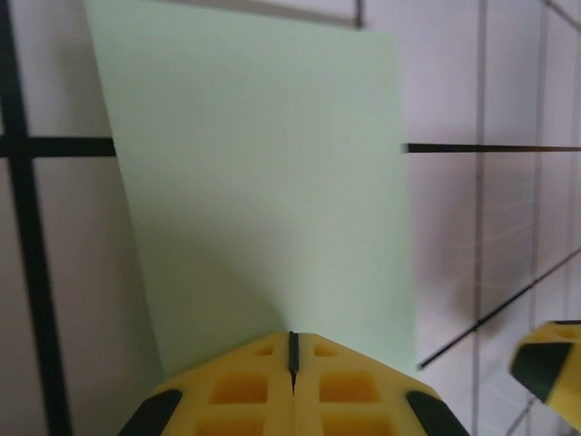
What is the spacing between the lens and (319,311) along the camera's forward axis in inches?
4.33

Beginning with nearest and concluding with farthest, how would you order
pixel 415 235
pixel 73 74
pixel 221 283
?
1. pixel 73 74
2. pixel 221 283
3. pixel 415 235

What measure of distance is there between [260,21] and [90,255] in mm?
72

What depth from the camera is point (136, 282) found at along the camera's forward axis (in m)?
0.081

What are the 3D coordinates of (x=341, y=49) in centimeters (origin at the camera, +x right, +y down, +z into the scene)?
(1.7, -5.4, 11.4)

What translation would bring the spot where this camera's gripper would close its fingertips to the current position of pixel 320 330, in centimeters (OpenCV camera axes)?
(0.8, 0.0, 1.7)

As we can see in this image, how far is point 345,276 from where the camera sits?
11.7 cm

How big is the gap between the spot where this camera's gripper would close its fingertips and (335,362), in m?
0.021

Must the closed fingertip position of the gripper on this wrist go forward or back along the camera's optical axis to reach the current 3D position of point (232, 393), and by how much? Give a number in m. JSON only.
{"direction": "back", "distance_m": 0.021}

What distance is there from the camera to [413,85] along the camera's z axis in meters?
0.147

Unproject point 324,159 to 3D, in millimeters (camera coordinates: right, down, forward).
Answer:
(11, -19, 113)

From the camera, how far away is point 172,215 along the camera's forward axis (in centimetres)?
8.3

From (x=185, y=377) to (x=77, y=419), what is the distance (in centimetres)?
2.7

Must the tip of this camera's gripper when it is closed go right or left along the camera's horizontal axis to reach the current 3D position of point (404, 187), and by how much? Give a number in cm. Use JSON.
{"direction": "right", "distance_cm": 4.5}

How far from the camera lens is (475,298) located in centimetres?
20.1

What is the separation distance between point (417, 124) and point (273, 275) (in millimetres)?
95

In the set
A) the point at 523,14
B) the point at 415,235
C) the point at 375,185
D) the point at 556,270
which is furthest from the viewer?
the point at 556,270

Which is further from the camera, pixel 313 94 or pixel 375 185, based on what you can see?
pixel 375 185

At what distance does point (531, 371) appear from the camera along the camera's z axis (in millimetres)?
154

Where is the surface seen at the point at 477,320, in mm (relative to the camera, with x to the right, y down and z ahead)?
(110, 58, 206)

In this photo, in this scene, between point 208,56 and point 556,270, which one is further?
point 556,270

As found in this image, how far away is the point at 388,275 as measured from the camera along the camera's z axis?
13.4 centimetres

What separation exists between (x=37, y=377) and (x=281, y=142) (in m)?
0.078

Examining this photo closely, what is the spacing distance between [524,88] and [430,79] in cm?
11.8

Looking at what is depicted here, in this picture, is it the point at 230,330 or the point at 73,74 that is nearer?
the point at 73,74

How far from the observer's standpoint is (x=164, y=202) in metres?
0.082

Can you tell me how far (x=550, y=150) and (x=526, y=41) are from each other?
94mm
